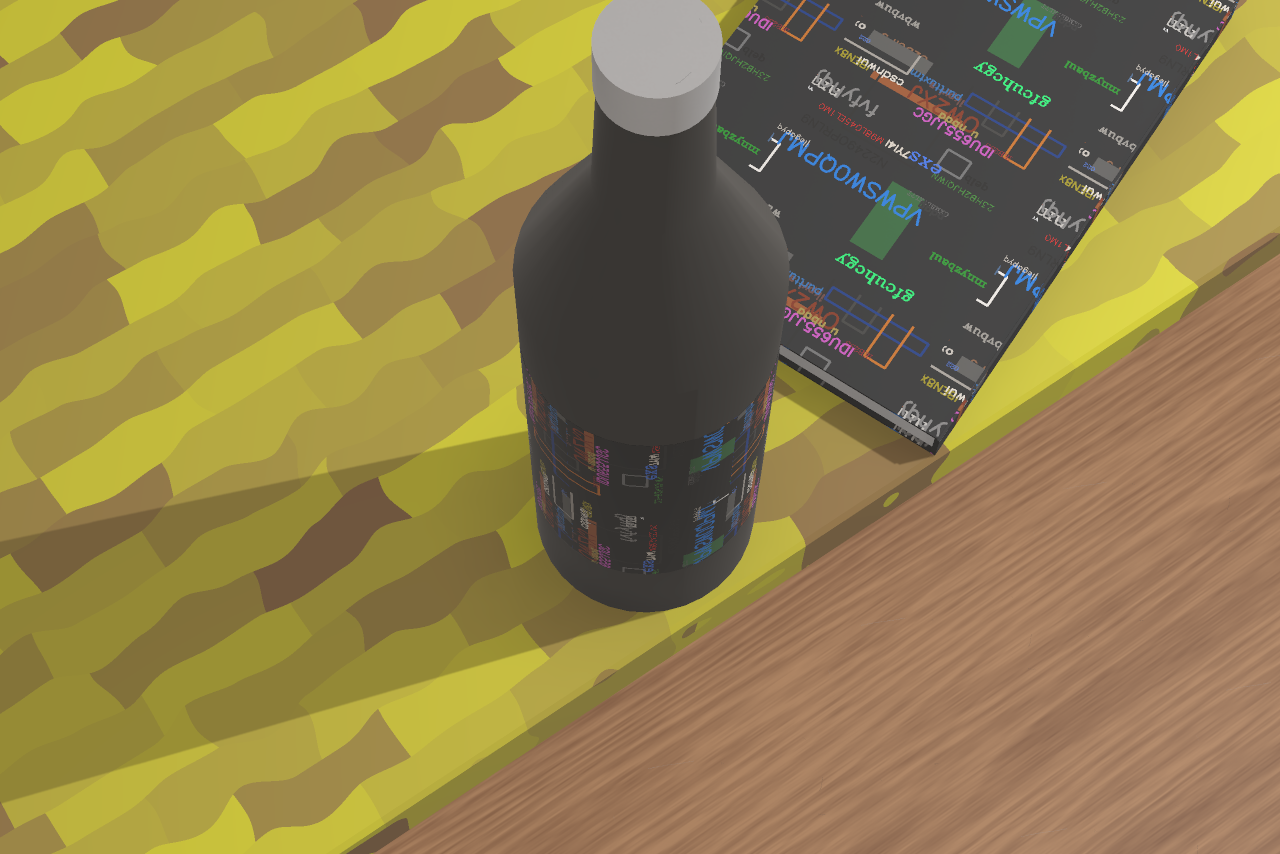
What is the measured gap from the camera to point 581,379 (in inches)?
24.46

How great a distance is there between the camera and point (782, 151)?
84.4cm

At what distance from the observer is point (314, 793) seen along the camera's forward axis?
0.765 metres

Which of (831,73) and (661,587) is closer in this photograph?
(661,587)

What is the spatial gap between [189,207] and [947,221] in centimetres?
27.7

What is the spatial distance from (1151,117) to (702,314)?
1.028 feet

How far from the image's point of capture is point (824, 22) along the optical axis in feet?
2.839

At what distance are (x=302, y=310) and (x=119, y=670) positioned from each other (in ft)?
0.477

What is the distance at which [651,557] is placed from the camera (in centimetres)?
73.8

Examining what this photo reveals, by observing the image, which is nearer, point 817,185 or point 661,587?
point 661,587

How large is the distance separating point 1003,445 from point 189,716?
3.567 feet

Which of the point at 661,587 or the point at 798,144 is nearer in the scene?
the point at 661,587

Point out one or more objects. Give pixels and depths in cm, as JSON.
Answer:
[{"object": "bottle", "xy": [649, 325], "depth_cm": 60.1}]

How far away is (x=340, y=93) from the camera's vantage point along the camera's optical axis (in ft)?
2.849

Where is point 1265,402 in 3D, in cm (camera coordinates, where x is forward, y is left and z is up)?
(178.6, -48.4, 1.9)

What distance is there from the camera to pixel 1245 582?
172.9cm

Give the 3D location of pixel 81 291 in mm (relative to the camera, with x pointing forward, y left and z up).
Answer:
(836, 202, 49)

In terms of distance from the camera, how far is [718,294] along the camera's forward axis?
0.602 metres
